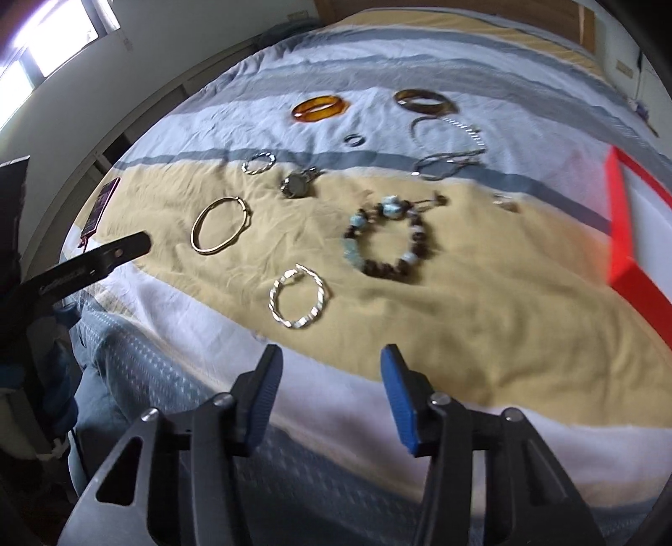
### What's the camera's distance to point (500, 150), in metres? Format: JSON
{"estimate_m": 0.194}

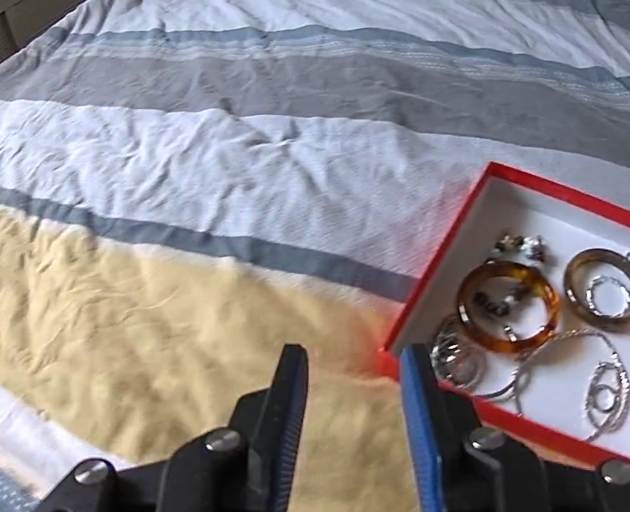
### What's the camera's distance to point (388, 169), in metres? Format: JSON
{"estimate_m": 0.403}

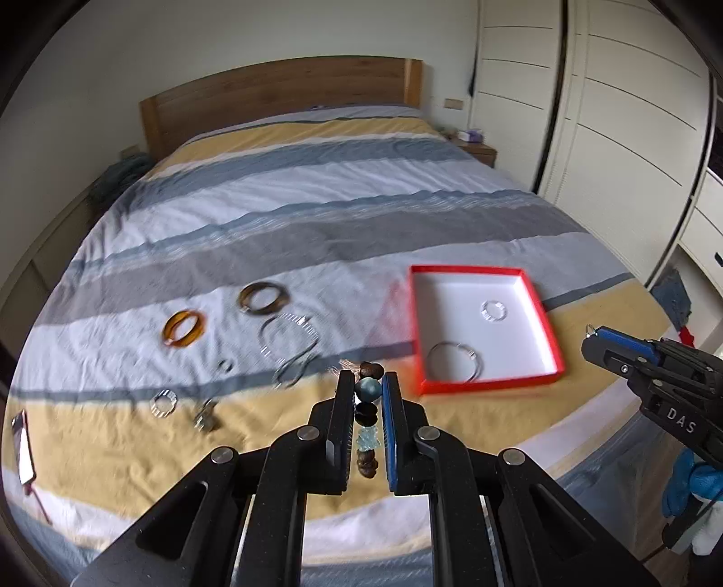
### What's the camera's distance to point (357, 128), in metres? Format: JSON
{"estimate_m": 1.223}

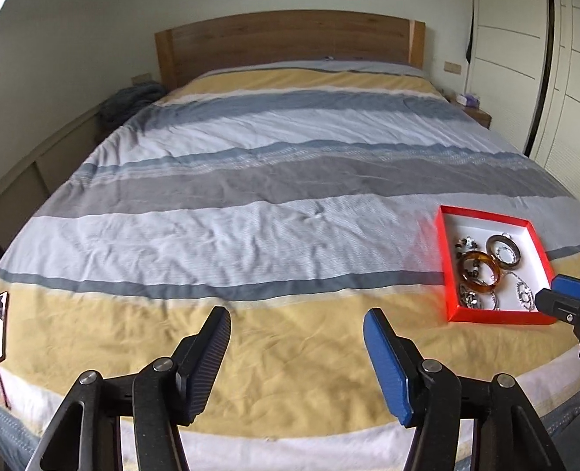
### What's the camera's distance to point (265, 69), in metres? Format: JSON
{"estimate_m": 1.284}

